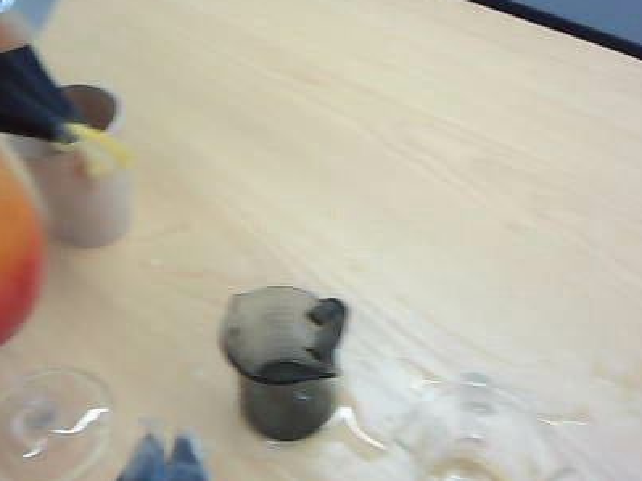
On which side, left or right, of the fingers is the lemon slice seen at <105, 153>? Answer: Left
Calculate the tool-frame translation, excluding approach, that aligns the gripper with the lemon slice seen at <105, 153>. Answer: 3.1 in left and 5.8 in down
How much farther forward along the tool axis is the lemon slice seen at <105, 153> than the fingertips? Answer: 12.9 in
